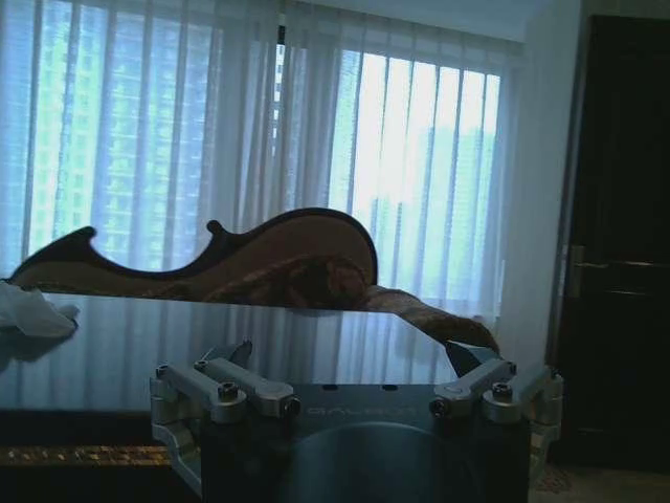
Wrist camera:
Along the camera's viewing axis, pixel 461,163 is 273 cm out.
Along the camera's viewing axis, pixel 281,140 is 251 cm out.
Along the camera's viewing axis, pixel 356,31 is 257 cm out.
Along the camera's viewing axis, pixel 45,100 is 225 cm out.
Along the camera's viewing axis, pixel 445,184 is 271 cm out.
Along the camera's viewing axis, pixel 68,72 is 226 cm out.
